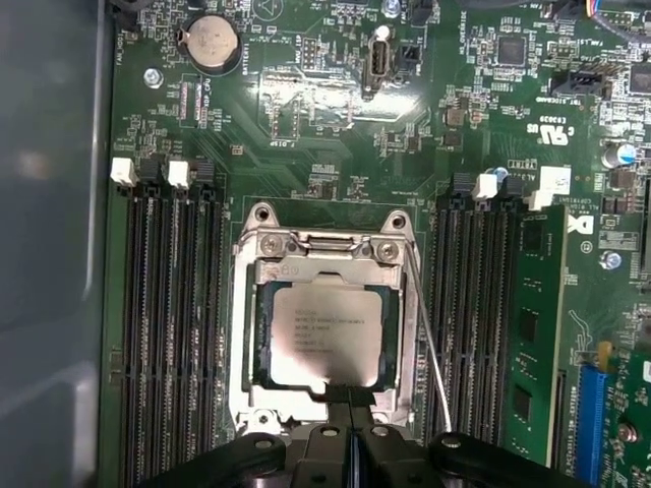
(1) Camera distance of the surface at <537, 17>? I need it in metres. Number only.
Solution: 0.170
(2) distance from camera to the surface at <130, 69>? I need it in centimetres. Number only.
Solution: 16.3
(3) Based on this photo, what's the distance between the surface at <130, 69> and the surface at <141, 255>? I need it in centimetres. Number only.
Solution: 7.6
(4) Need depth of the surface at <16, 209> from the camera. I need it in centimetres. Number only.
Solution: 11.7
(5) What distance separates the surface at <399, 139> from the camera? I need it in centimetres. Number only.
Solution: 16.9
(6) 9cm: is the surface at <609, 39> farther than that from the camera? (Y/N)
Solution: Y
